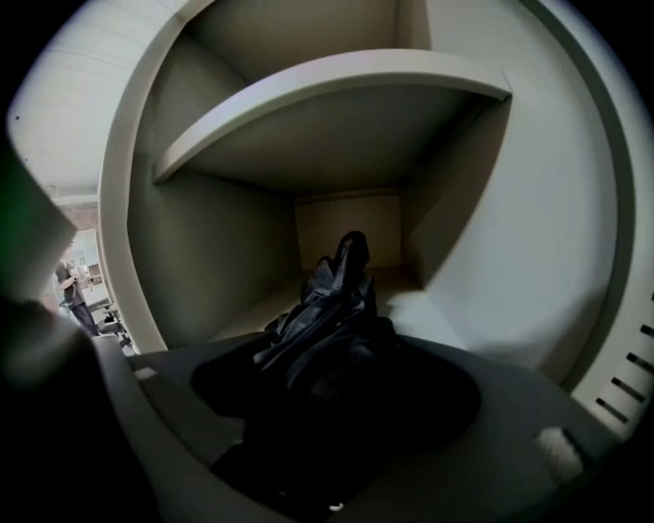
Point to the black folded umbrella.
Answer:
(331, 317)

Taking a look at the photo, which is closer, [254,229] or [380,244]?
[254,229]

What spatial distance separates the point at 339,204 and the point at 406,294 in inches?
10.62

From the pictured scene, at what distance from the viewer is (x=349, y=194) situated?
0.367 meters

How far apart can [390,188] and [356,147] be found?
0.232m

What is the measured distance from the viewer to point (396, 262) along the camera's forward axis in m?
0.385

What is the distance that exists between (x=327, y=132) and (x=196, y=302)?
226mm

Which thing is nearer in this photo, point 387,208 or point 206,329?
point 206,329

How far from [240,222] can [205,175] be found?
0.087 m

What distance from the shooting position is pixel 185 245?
0.135m

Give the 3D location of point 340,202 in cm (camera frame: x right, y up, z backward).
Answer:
(3.1, 14.7, -38.2)

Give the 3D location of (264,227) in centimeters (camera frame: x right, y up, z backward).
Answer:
(-12.5, 6.3, -28.1)

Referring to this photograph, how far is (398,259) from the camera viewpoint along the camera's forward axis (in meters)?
0.384

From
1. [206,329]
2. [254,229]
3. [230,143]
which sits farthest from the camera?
[254,229]

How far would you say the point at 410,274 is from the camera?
0.999 feet

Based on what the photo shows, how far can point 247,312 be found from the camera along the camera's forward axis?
217 mm

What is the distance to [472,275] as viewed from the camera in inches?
4.38

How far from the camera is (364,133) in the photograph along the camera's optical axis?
12.0 centimetres
